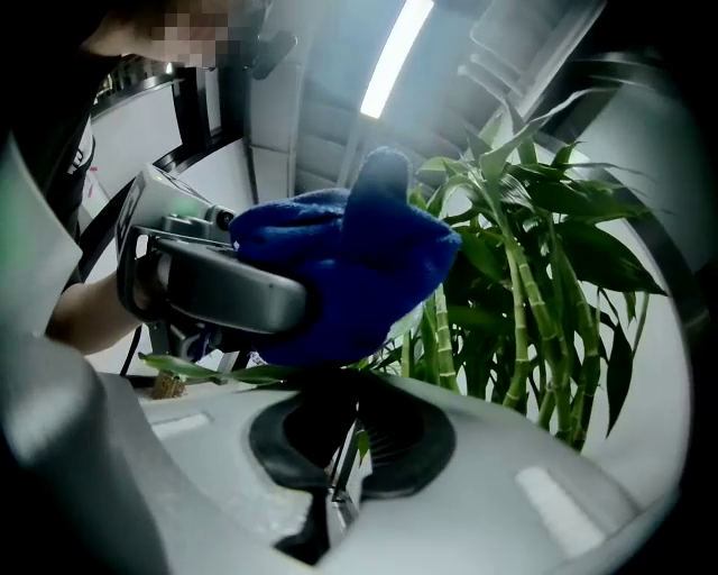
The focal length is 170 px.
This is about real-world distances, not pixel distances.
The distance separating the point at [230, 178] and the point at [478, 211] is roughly 9.3 ft.
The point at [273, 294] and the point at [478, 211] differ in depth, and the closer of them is the point at [273, 294].
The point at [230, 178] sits 5.7 ft from the camera.
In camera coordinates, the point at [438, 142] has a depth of 4.4 ft.
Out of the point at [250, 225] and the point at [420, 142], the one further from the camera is the point at [420, 142].
